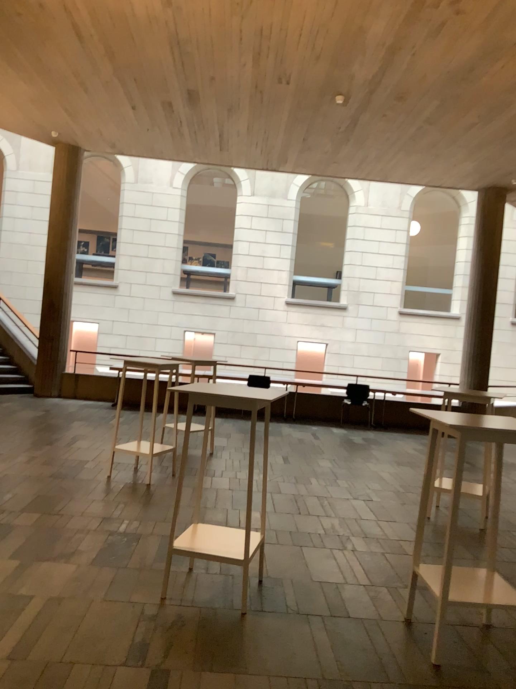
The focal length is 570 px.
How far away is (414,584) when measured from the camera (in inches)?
130

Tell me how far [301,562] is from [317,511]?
3.65ft

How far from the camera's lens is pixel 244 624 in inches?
116

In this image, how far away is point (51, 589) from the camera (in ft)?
10.3

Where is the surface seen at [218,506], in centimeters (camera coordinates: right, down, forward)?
(-35, 139, 486)

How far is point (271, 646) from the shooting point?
279cm

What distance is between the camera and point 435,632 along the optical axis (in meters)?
2.69

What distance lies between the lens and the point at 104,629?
2783mm

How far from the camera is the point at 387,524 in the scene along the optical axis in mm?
4730

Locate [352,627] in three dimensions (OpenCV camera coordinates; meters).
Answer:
(0.49, 1.51, 3.03)

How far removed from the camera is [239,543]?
3344mm

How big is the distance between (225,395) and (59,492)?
7.62 feet

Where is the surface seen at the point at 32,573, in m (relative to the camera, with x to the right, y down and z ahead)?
(-1.32, 1.34, 3.33)

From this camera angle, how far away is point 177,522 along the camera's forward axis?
4.41 m
